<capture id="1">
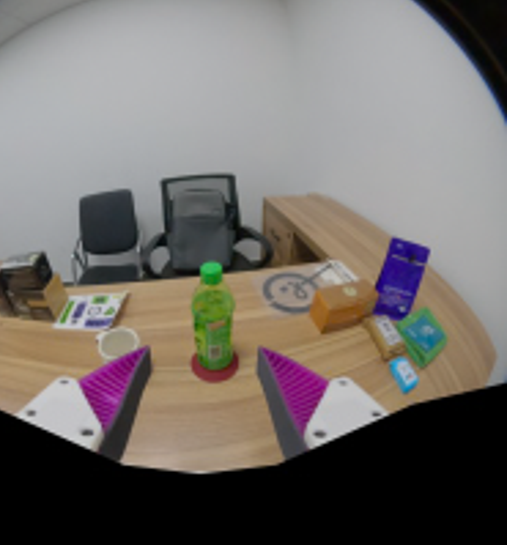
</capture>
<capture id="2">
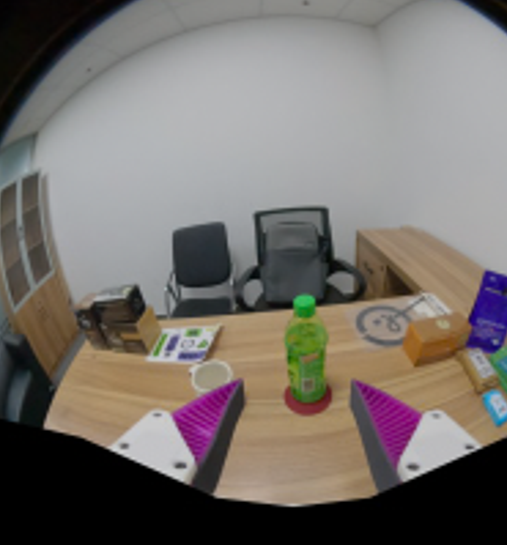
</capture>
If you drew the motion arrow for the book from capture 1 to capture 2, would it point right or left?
right

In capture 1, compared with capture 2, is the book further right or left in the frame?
left

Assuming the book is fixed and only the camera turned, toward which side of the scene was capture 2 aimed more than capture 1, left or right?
left

